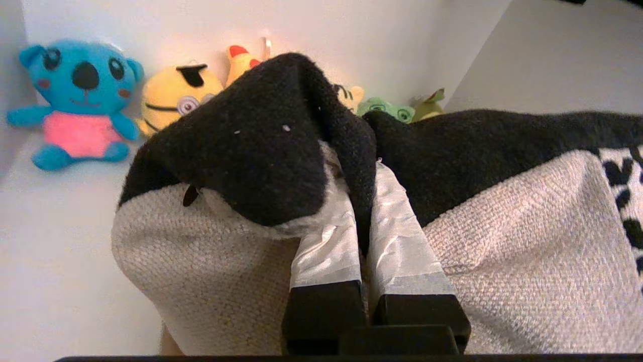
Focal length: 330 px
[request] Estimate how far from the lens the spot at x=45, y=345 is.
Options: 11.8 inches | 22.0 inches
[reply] 11.8 inches
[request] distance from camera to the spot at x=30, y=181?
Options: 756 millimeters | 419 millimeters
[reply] 419 millimeters
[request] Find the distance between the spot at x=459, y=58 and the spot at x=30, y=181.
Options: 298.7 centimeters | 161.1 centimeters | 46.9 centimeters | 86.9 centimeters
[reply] 86.9 centimeters
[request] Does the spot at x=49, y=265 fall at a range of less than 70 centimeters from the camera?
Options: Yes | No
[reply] Yes
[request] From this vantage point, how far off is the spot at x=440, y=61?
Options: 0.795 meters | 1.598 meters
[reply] 0.795 meters
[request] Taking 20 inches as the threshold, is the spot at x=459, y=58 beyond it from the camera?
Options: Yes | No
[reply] Yes
